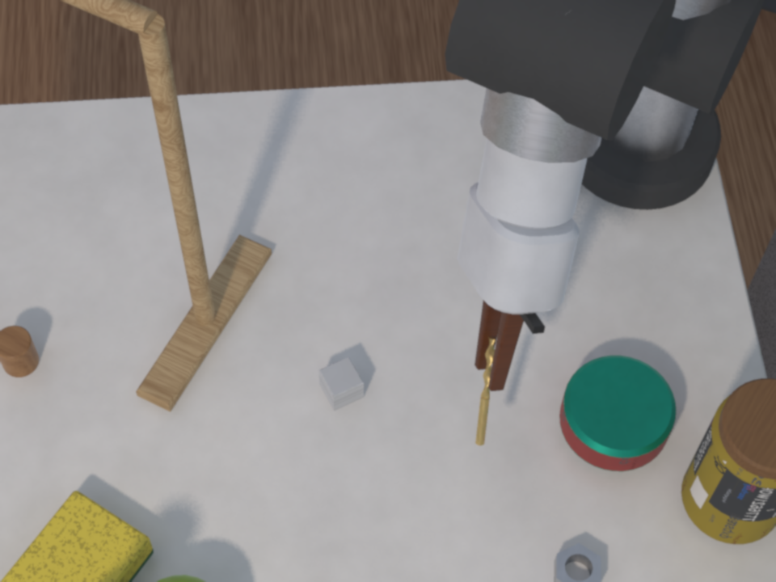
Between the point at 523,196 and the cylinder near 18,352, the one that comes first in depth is the point at 523,196.
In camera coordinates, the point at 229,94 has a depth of 1.295 m.
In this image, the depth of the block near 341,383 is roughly 1.130 m.
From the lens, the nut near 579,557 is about 1.081 m away.
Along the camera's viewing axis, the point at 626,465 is 1.111 m out.
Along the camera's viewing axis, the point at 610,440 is 1.100 m out.
